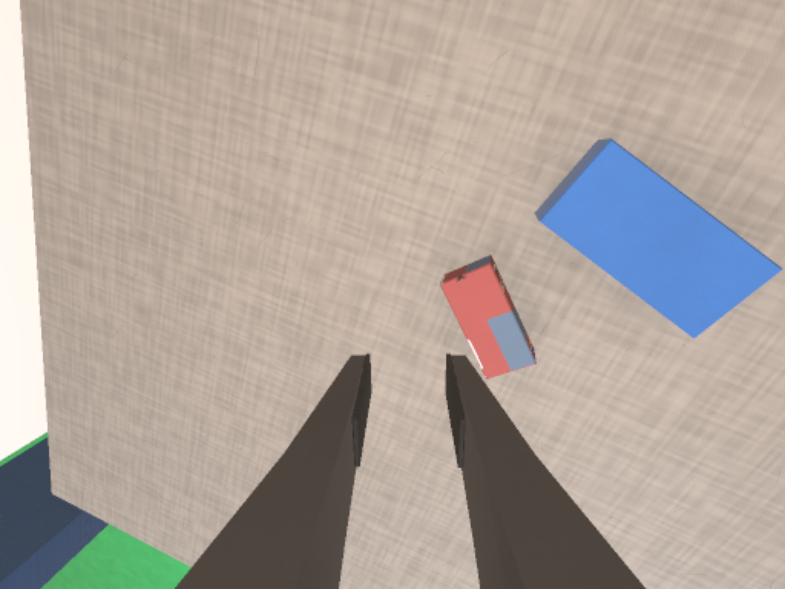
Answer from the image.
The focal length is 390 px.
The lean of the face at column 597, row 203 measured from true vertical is 90°.
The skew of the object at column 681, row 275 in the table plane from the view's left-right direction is 35°.
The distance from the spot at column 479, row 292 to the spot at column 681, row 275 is 0.097 metres.
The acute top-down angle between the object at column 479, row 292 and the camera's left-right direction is 62°.
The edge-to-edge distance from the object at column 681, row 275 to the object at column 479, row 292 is 0.034 metres.
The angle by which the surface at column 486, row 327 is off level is 0°.
